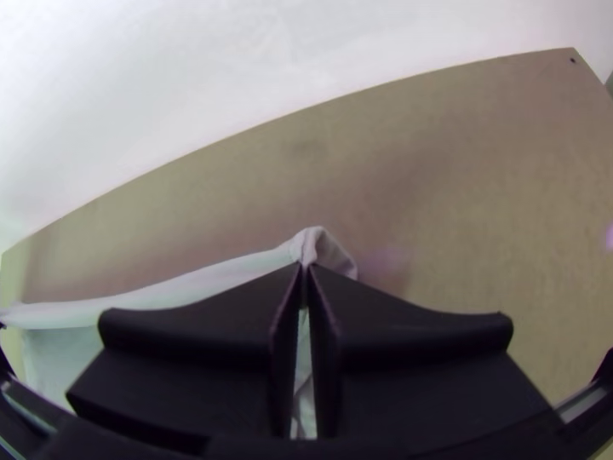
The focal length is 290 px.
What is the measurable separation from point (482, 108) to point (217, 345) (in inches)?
9.30

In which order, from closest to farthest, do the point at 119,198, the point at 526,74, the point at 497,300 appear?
the point at 497,300
the point at 526,74
the point at 119,198

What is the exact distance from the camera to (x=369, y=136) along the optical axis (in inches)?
8.25

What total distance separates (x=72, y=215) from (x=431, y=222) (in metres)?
0.445

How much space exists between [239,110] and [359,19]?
0.141 meters

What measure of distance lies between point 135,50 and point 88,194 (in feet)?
0.788

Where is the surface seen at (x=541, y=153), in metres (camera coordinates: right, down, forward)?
(0.176, -0.050, 0.160)

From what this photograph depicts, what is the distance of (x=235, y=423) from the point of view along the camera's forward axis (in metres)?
0.031

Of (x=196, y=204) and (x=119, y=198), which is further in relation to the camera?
(x=119, y=198)

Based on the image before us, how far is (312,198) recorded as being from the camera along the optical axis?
0.697ft

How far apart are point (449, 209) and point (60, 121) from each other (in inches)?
14.85

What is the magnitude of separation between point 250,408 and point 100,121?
0.321 metres

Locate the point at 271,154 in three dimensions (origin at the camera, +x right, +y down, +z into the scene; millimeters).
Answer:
(-29, -62, 234)

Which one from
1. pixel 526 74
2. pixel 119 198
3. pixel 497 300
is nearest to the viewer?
pixel 497 300

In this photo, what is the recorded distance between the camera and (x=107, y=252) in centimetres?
27.4

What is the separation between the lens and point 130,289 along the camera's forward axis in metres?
0.248

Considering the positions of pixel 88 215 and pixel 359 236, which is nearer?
pixel 359 236

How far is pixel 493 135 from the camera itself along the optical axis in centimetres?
17.7

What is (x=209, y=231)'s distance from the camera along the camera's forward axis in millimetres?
234

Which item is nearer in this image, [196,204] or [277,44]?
[277,44]

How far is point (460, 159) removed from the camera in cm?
18.3

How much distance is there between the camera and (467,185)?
6.96 inches

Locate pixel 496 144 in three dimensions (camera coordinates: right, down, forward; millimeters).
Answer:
(140, -58, 175)
